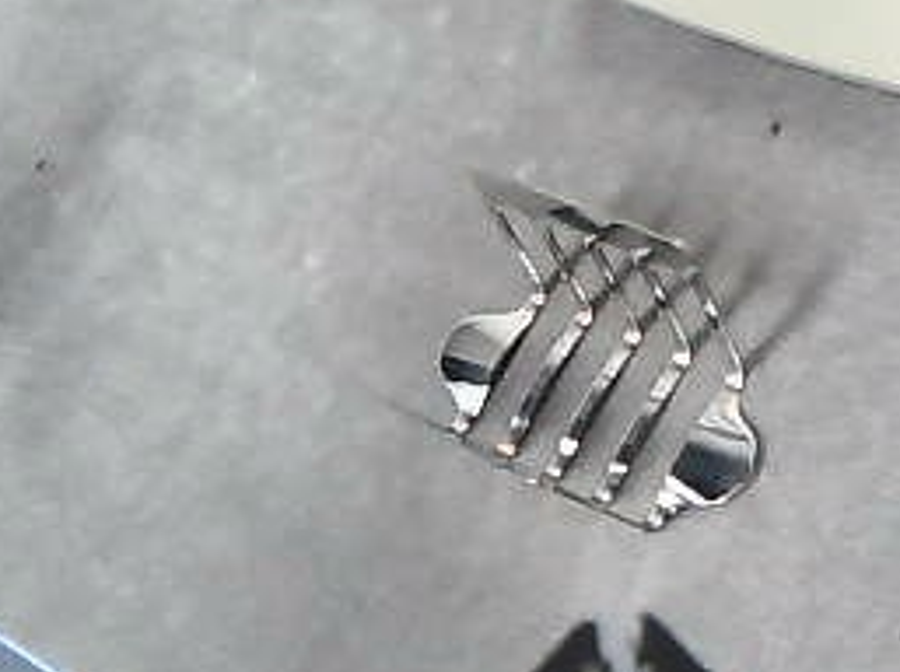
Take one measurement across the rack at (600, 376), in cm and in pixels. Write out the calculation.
Physical size ≈ 8.2 cm
Edge pixels: (566, 493), (654, 231)
Size in the image = √((654 − 566)² + (493 − 231)²) = 276 px
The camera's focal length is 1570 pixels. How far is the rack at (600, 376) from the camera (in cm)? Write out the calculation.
Depth = focal length × physical size / size in the image = 1570 × 8.2 / 276 = 46.6 cm
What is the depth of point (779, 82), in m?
0.50
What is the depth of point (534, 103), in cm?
53.4
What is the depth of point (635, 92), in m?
0.52
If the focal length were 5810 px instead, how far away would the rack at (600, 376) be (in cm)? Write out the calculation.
Depth = focal length × physical size / size in the image = 5810 × 8.2 / 276 = 172.6 cm
